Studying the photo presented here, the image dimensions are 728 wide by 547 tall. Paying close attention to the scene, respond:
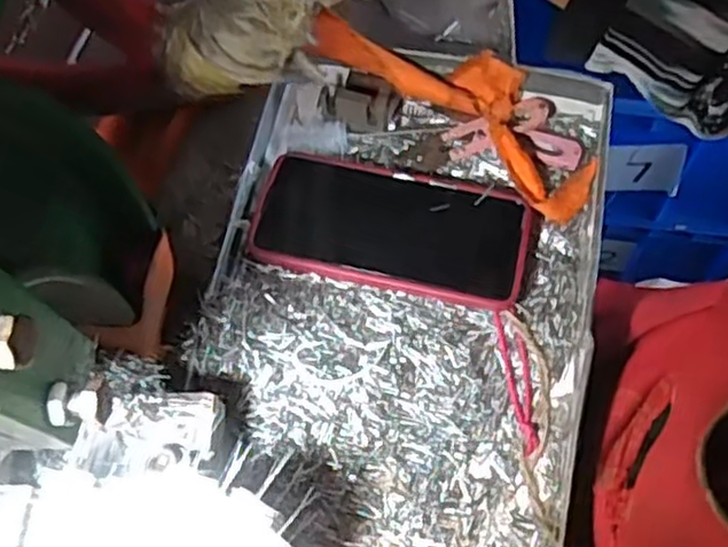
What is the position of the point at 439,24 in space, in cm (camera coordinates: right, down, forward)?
(5.5, -17.5, 55.4)

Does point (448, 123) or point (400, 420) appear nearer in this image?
point (400, 420)

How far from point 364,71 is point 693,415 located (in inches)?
12.21

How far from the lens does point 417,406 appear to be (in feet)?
1.422

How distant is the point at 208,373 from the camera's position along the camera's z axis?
0.429m

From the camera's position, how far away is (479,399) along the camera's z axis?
1.429 ft

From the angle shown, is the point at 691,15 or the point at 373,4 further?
the point at 373,4

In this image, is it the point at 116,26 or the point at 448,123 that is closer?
the point at 116,26

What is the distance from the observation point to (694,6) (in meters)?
0.322

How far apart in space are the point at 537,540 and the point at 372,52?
306mm

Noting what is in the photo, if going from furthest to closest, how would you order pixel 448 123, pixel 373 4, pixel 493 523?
1. pixel 373 4
2. pixel 448 123
3. pixel 493 523

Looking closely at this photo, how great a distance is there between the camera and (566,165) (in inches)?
19.23

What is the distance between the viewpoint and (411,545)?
40.6 centimetres

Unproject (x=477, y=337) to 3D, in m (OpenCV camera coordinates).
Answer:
(0.067, 0.038, 0.451)

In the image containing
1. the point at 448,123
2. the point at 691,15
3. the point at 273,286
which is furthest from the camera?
the point at 448,123

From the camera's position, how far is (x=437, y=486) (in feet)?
1.368

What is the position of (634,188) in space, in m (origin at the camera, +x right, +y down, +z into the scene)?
(0.321, -0.100, 0.902)

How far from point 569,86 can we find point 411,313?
182 millimetres

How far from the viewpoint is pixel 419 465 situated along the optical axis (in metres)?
0.421

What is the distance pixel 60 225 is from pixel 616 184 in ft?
2.203

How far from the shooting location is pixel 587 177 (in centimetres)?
48.3

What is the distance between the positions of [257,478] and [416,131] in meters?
0.237

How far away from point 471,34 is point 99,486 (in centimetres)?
38.0
